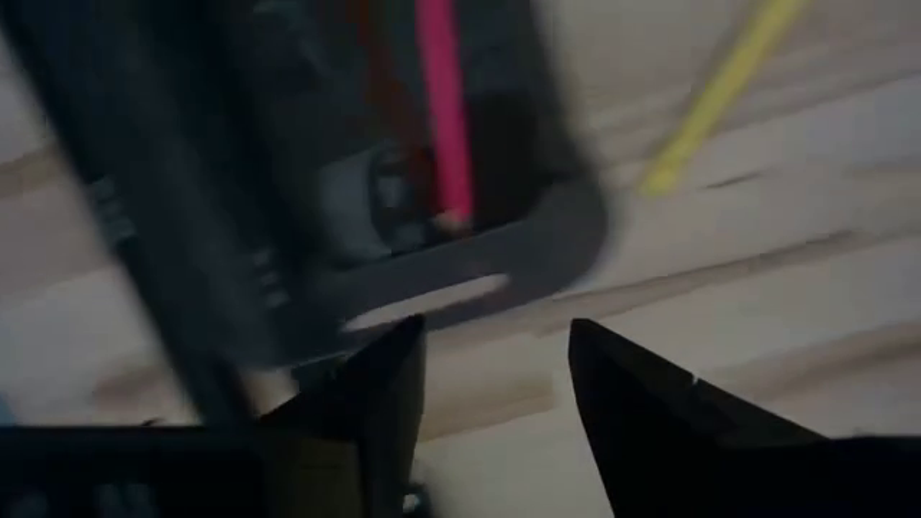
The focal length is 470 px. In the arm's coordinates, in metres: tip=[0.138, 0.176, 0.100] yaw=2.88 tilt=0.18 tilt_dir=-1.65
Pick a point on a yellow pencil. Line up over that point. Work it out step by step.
Yellow pencil: at (721, 94)
Where the gripper would land: (493, 262)
Error right in the image ~ 0.097 m
Error up in the image ~ 0.075 m
Image right, in the arm's axes = (cos(yaw), sin(yaw)) = (cos(2.88), sin(2.88)) = (-0.966, 0.259)
Image up, in the arm's axes = (-sin(yaw), cos(yaw)) = (-0.259, -0.966)
Move = error right * image right + error up * image up = 0.097 * (-0.966, 0.259) + 0.075 * (-0.259, -0.966) = (-0.113, -0.047) m
Target = tip + move = (0.138, 0.176) + (-0.113, -0.047) = (0.025, 0.129) m
Distance to move = sqrt((-0.113)**2 + (-0.047)**2) = 0.122 m
Lined up to begin with (within 0.02 m)? 0.122 >= 0.02, so no
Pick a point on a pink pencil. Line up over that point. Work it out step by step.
Pink pencil: at (442, 117)
Where the gripper would land: (493, 262)
Error right in the image ~ -0.024 m
Error up in the image ~ 0.066 m
Image right, in the arm's axes = (cos(yaw), sin(yaw)) = (cos(2.88), sin(2.88)) = (-0.966, 0.259)
Image up, in the arm's axes = (-sin(yaw), cos(yaw)) = (-0.259, -0.966)
Move = error right * image right + error up * image up = -0.024 * (-0.966, 0.259) + 0.066 * (-0.259, -0.966) = (0.006, -0.070) m
Target = tip + move = (0.138, 0.176) + (0.006, -0.070) = (0.144, 0.106) m
Distance to move = sqrt(0.006**2 + (-0.070)**2) = 0.070 m
Lined up to begin with (within 0.02 m)? 0.070 >= 0.02, so no
